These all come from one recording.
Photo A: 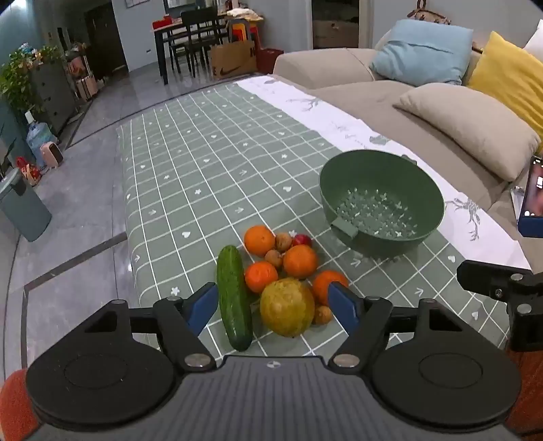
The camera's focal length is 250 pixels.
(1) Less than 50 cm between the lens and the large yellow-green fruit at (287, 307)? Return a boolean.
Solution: True
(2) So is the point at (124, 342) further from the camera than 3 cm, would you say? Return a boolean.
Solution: True
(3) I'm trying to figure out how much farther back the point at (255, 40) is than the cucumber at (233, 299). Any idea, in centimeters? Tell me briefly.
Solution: 202.7 cm farther.
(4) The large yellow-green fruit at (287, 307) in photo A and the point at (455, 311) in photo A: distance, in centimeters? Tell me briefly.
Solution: Looks like 25.0 cm.
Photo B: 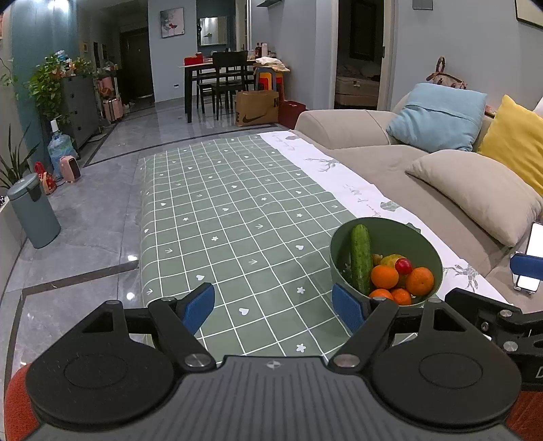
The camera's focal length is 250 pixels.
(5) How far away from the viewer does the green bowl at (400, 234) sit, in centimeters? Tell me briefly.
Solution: Maybe 42.3 cm.
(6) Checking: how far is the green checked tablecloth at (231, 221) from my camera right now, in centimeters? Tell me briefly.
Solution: 55.9 cm from the camera.
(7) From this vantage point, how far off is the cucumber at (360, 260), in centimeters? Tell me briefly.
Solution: Looks like 38.4 cm.
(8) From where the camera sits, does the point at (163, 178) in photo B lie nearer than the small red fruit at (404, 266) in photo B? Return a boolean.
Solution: False
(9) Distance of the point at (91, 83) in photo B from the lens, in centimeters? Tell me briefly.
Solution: 242.7 cm, roughly.
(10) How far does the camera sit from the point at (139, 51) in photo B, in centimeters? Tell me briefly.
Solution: Around 383.0 cm.
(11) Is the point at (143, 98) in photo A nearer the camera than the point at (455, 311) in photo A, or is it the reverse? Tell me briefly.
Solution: I'd say the point at (455, 311) in photo A.
